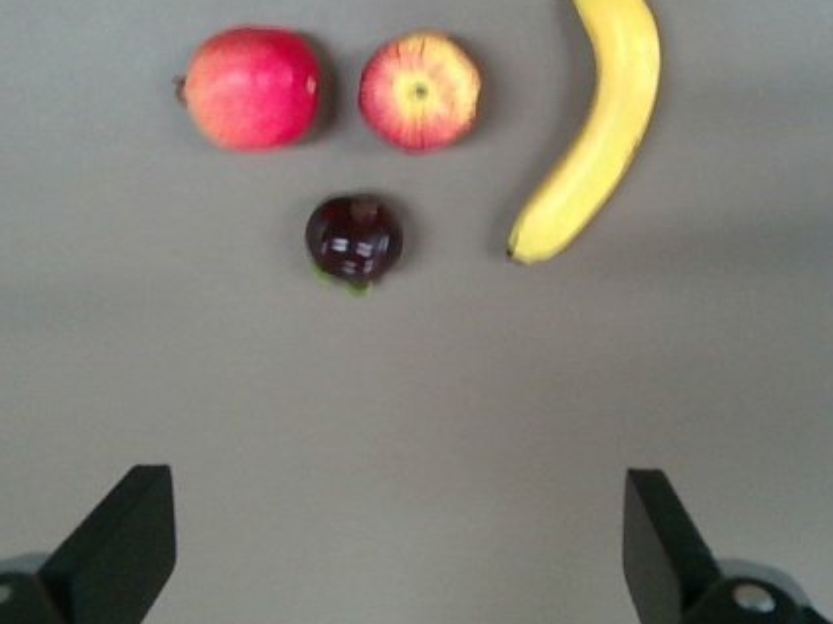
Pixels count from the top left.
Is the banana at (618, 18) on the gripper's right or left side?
right
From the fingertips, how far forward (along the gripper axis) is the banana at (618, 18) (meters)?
0.297 m
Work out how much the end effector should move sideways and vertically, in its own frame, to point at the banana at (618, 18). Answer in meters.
0.110 m to the right, 0.154 m up
